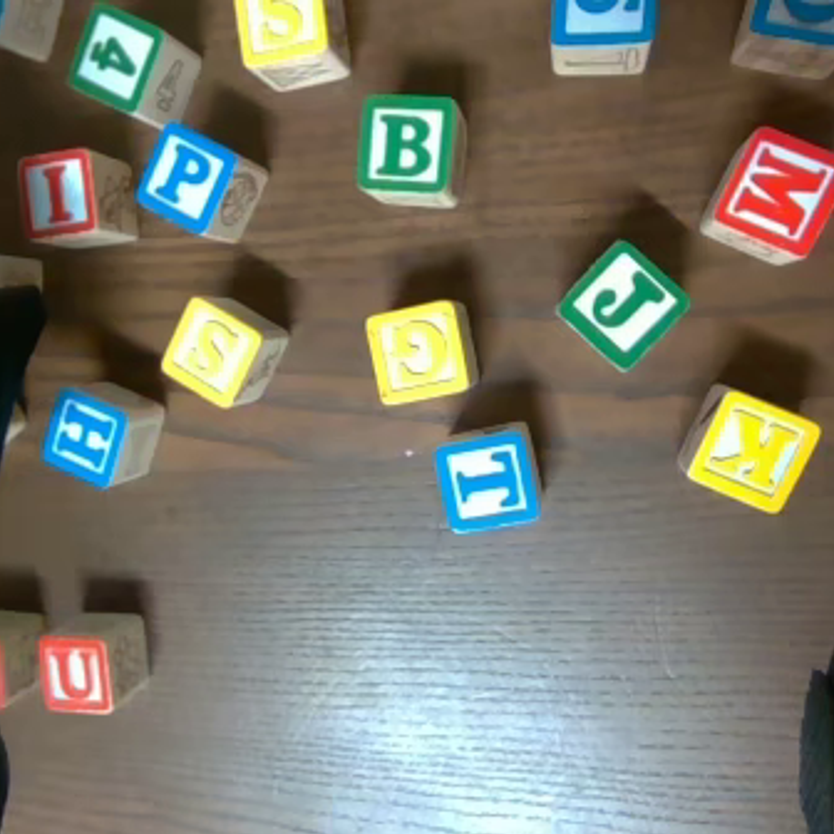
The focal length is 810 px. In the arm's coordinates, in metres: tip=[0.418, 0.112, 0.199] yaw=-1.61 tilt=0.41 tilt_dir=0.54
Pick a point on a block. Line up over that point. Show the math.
Block: pixel (229, 343)
Going straight down, the gripper lands at: (511, 505)
Gap right in the image ~ -0.098 m
Gap up in the image ~ 0.053 m
Image right, in the arm's axes = (cos(yaw), sin(yaw)) = (cos(-1.61), sin(-1.61)) = (-0.039, -0.999)
Image up, in the arm's axes = (-sin(yaw), cos(yaw)) = (0.999, -0.039)
Move = gap right * image right + gap up * image up = -0.098 * (-0.039, -0.999) + 0.053 * (0.999, -0.039) = (0.057, 0.096) m
Goal = tip + move = (0.418, 0.112) + (0.057, 0.096) = (0.475, 0.208) m
Length of the move = sqrt(0.057**2 + 0.096**2) = 0.112 m
Lined up to begin with (within 0.02 m)? 0.112 >= 0.02, so no
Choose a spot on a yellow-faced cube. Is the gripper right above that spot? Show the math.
Yellow-faced cube: pixel (753, 443)
Going straight down, the gripper lands at: (511, 505)
Gap right in the image ~ 0.073 m
Gap up in the image ~ 0.023 m
Image right, in the arm's axes = (cos(yaw), sin(yaw)) = (cos(-1.61), sin(-1.61)) = (-0.039, -0.999)
Image up, in the arm's axes = (-sin(yaw), cos(yaw)) = (0.999, -0.039)
Move = gap right * image right + gap up * image up = 0.073 * (-0.039, -0.999) + 0.023 * (0.999, -0.039) = (0.020, -0.074) m
Goal = tip + move = (0.418, 0.112) + (0.020, -0.074) = (0.438, 0.038) m
Length of the move = sqrt(0.020**2 + (-0.074)**2) = 0.077 m
Lined up (within 0.02 m)? 0.077 >= 0.02, so no
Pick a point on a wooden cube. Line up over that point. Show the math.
Wooden cube: pixel (80, 214)
Going straight down, the gripper lands at: (511, 505)
Gap right in the image ~ -0.154 m
Gap up in the image ~ 0.099 m
Image right, in the arm's axes = (cos(yaw), sin(yaw)) = (cos(-1.61), sin(-1.61)) = (-0.039, -0.999)
Image up, in the arm's axes = (-sin(yaw), cos(yaw)) = (0.999, -0.039)
Move = gap right * image right + gap up * image up = -0.154 * (-0.039, -0.999) + 0.099 * (0.999, -0.039) = (0.105, 0.150) m
Goal = tip + move = (0.418, 0.112) + (0.105, 0.150) = (0.523, 0.262) m
Length of the move = sqrt(0.105**2 + 0.150**2) = 0.183 m
Lined up to begin with (within 0.02 m)? 0.183 >= 0.02, so no
